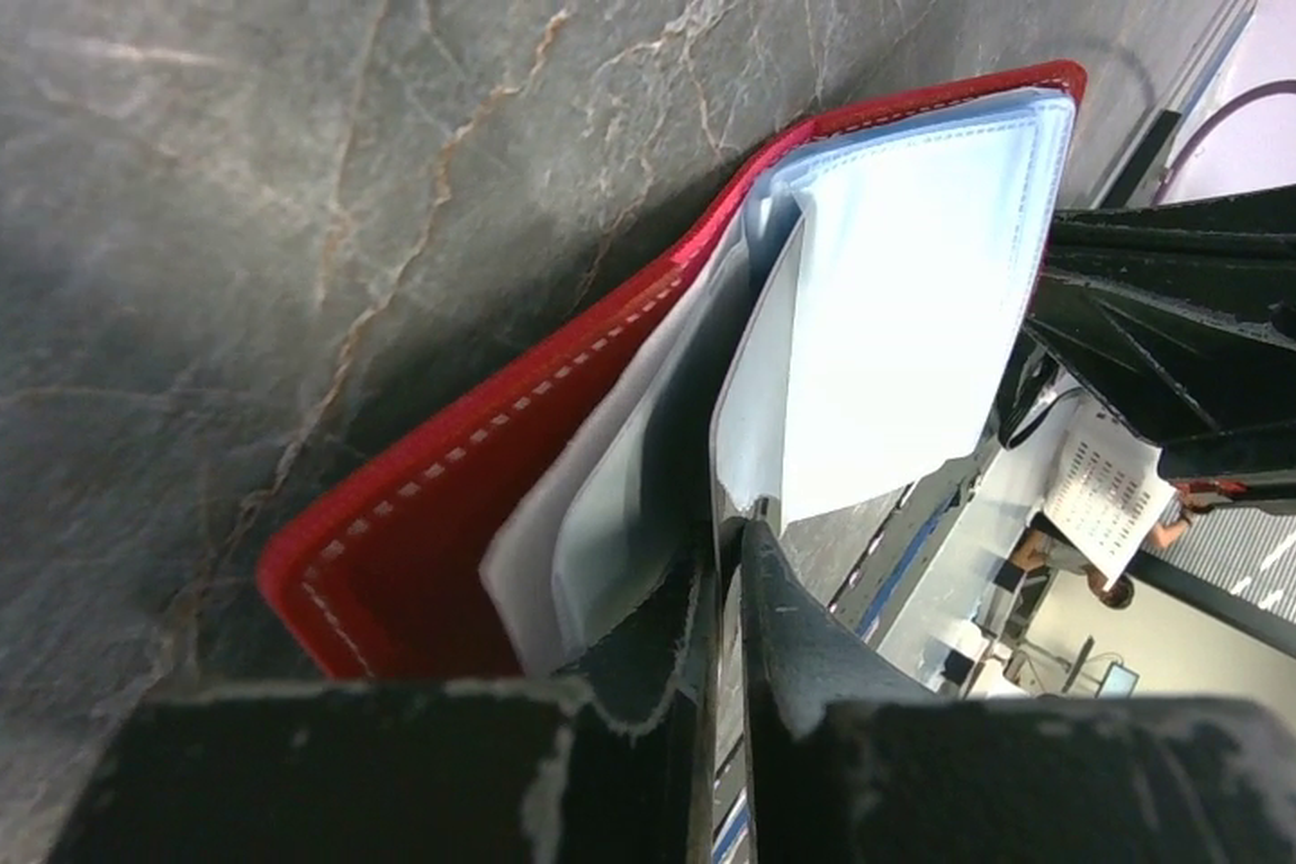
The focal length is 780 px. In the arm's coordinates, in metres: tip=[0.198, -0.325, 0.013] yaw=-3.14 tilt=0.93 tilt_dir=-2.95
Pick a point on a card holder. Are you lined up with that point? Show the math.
Card holder: at (373, 589)
Where the gripper would land if lowered straight down: (691, 511)
Error right in the picture ~ -0.060 m
Error up in the picture ~ 0.044 m (as if seen from straight overhead; perspective puts the point's pixel below the landing spot)
Picture right, in the arm's axes = (cos(yaw), sin(yaw)) = (cos(-3.14), sin(-3.14)) = (-1.000, -0.002)
Picture up, in the arm's axes = (-sin(yaw), cos(yaw)) = (0.002, -1.000)
Move = error right * picture right + error up * picture up = -0.060 * (-1.000, -0.002) + 0.044 * (0.002, -1.000) = (0.060, -0.044) m
Goal = tip + move = (0.198, -0.325) + (0.060, -0.044) = (0.258, -0.369) m
Length of the move = sqrt(0.060**2 + (-0.044)**2) = 0.074 m
Lined up (within 0.02 m)? 0.074 >= 0.02, so no
